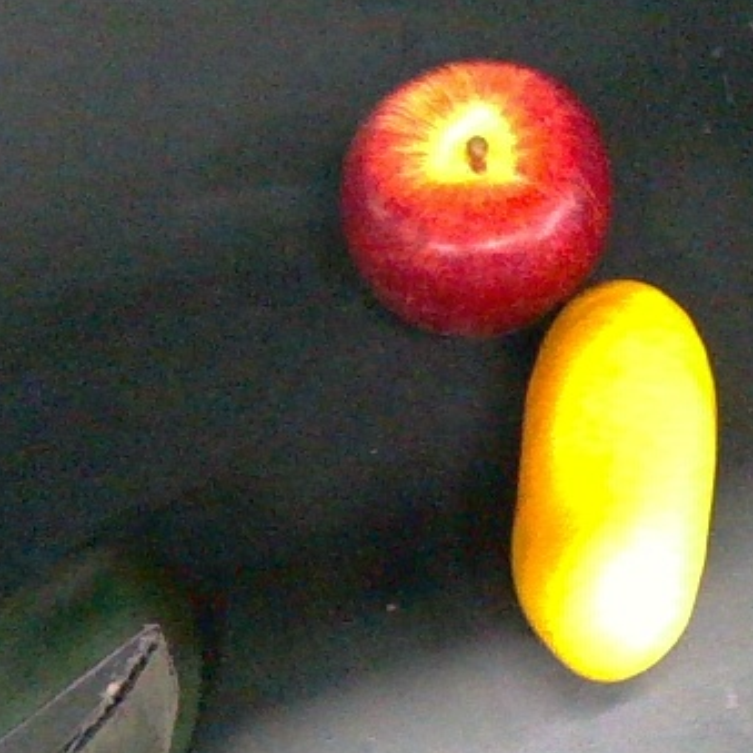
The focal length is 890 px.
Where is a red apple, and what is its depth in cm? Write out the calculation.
Position in the image: (476, 189)
Edges: (476, 63), (476, 334)
Apparent size = 334 - 63 = 271 px
True size ~ 7.5 cm
Distance = focal length * true size / apparent size = 890 * 7.5 / 271 = 24.6 cm
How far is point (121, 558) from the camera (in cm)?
23.7
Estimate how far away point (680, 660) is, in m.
0.264
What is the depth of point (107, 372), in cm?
28.4
